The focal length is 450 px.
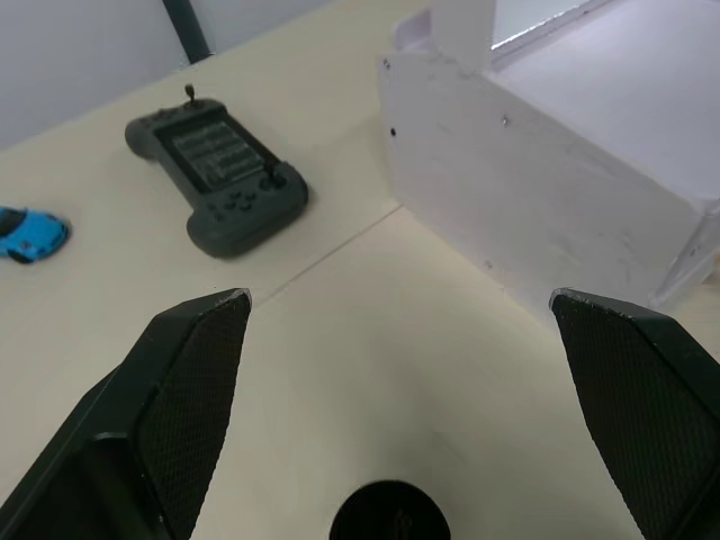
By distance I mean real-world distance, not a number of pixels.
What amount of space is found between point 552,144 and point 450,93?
61mm

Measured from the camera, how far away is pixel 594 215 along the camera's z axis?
0.612 feet

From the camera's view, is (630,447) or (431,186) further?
(431,186)

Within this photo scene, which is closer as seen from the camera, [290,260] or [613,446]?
[613,446]

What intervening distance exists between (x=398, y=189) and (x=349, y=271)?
72 millimetres

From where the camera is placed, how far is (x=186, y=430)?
0.07 meters

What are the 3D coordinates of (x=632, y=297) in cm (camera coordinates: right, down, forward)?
(12.0, 1.3, 19.5)

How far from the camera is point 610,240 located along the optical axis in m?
0.19

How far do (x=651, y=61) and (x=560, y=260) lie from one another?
0.374 ft

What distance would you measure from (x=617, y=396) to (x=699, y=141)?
0.521ft

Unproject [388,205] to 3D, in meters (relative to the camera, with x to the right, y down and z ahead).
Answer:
(0.021, -0.049, 0.348)

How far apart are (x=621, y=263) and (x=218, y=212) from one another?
252 mm

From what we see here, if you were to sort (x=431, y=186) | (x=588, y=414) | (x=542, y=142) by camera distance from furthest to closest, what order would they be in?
(x=431, y=186), (x=542, y=142), (x=588, y=414)

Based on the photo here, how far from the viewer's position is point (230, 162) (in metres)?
0.36

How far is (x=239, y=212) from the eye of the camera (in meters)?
0.32

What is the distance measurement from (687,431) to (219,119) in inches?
16.49

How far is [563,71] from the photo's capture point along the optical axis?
22.8cm

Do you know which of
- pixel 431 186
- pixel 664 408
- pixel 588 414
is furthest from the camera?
pixel 431 186

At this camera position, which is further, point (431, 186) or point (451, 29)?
point (431, 186)

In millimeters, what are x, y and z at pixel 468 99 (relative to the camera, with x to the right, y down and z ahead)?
(51, -81, 213)

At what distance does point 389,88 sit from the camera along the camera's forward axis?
0.26m

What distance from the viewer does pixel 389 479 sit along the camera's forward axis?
0.735 ft

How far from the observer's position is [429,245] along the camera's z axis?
1.060 ft
